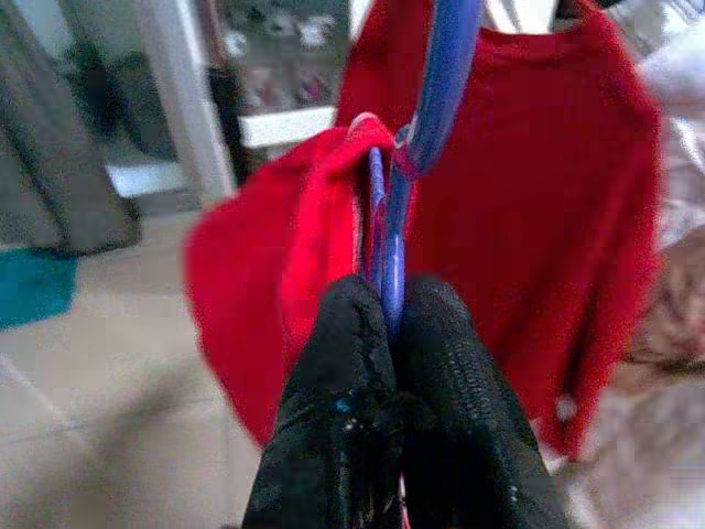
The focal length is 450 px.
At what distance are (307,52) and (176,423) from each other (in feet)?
2.500

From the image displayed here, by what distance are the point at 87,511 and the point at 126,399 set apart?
0.654 feet

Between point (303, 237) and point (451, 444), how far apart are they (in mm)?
78

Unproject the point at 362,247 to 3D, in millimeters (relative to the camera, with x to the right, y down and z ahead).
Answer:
(4, -3, 129)

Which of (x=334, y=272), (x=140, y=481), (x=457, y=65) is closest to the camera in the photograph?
(x=457, y=65)

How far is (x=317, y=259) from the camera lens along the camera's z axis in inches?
4.94

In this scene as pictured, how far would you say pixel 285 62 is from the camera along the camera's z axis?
0.831 metres

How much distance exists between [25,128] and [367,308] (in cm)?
116.5

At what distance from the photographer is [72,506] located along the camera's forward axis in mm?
783

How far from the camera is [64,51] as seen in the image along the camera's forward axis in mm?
921

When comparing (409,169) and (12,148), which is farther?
(12,148)

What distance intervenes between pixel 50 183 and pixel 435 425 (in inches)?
49.09

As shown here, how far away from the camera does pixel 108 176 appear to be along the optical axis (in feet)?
3.615

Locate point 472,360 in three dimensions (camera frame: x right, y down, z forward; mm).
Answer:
(18, 15, 66)

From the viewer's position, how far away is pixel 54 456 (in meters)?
0.828

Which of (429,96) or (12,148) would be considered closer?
(429,96)

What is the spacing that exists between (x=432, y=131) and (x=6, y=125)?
3.862 ft

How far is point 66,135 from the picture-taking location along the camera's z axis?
1002mm

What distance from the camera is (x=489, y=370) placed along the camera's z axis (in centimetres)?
6.6

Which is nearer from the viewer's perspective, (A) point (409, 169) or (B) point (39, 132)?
(A) point (409, 169)

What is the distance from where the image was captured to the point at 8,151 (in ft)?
3.197

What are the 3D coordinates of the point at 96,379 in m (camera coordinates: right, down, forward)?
(-0.533, 0.255, 0.925)

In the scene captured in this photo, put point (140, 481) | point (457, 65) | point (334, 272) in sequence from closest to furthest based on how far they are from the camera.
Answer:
1. point (457, 65)
2. point (334, 272)
3. point (140, 481)
